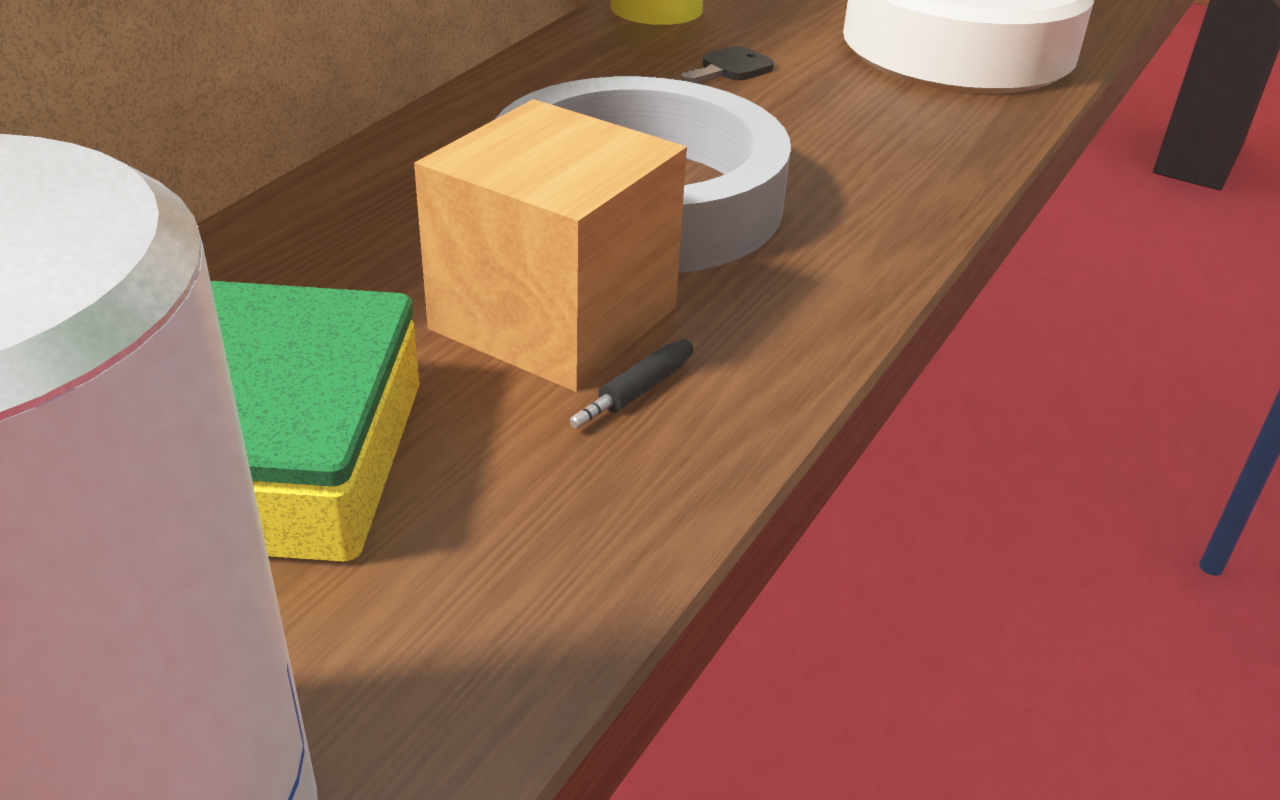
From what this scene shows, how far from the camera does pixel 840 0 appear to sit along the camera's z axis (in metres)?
0.583

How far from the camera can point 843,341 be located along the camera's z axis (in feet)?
1.125

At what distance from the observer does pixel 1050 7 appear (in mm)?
480

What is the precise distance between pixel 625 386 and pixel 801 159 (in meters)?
0.167

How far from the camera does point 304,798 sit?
0.197m

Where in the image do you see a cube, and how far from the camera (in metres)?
(551, 239), 0.295 metres

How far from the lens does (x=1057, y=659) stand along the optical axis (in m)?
1.318

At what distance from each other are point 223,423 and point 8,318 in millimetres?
33

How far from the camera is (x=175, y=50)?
352mm

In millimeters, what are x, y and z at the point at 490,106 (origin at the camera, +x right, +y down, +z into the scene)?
(-59, -116, 464)

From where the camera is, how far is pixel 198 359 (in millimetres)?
140

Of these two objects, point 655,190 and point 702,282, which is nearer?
point 655,190

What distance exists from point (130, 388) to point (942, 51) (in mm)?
424

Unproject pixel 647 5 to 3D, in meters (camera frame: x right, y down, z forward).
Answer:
(0.003, -0.181, 0.540)

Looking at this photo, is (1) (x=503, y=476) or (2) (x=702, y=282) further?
(2) (x=702, y=282)

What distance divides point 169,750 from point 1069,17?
0.453m

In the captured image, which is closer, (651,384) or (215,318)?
(215,318)

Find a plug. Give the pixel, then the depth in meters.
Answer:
(636, 381), 0.312 meters

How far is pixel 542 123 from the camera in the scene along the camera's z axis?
0.330m
